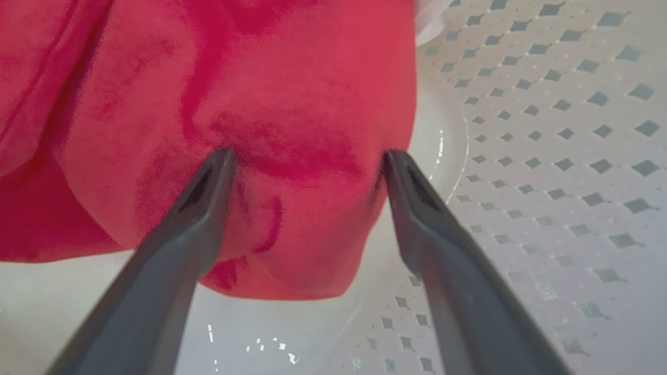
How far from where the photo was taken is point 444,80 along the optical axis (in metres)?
0.190

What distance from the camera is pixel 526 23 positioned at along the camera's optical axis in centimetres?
14.0

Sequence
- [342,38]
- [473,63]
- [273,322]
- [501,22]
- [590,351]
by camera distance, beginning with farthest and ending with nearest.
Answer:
[273,322] > [473,63] > [501,22] > [590,351] > [342,38]

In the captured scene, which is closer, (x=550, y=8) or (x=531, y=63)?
(x=550, y=8)

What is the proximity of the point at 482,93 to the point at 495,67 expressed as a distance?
0.016 metres

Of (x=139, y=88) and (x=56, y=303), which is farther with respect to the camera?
(x=56, y=303)

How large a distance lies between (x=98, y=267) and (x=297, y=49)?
152 mm

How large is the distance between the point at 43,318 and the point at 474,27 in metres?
0.236

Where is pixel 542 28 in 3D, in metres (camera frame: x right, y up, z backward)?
(0.077, 0.058, -0.137)

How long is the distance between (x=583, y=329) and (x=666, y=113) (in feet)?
0.234

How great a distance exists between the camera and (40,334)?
0.171 metres

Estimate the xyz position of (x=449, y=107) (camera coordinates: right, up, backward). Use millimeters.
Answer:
(60, 42, -198)

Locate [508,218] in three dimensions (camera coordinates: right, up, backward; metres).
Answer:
(0.073, -0.012, -0.166)

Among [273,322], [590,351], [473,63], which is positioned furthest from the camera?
[273,322]

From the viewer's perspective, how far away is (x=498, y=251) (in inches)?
6.52

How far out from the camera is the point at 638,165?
5.04 inches

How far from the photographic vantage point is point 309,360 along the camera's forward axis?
21.2cm

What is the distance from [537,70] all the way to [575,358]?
0.101 meters

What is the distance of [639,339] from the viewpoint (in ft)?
0.369

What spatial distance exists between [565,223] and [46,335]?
0.228m

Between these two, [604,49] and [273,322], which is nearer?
[604,49]

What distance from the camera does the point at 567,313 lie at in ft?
0.430

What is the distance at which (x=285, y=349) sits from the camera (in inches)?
8.27
